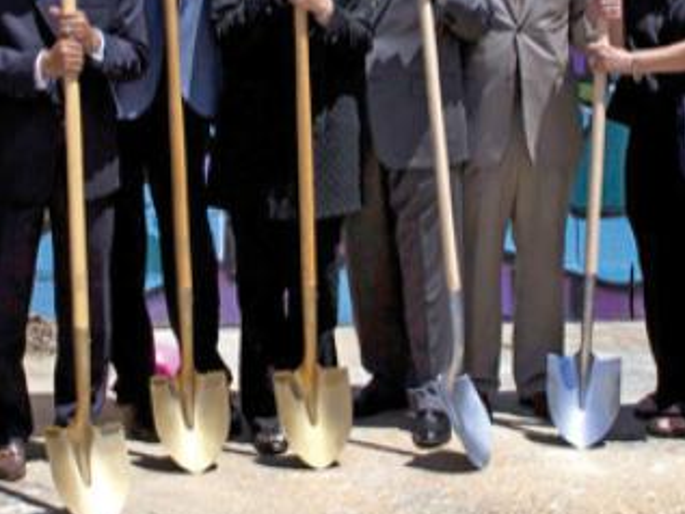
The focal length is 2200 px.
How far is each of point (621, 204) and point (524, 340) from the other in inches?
84.9

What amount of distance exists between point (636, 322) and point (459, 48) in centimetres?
288

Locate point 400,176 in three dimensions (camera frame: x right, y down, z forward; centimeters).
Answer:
(16, -23, 629)

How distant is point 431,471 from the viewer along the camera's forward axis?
6068mm

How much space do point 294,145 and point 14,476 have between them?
1.21m

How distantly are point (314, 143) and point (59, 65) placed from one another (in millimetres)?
825

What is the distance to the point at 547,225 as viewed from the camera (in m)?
6.56

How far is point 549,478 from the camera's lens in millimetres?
6028

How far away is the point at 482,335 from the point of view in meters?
6.49

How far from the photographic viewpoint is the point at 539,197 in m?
6.51

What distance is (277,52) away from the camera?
6108mm

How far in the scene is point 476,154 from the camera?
6.36m

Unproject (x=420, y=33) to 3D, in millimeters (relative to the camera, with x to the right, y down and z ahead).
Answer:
(217, -628, 6179)

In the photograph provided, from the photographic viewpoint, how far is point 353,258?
21.3 feet

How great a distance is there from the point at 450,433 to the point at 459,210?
26.2 inches

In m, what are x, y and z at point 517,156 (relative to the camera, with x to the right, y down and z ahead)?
(0.51, -0.29, 6.45)

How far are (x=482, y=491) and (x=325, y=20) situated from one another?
1335mm

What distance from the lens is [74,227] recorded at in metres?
5.83
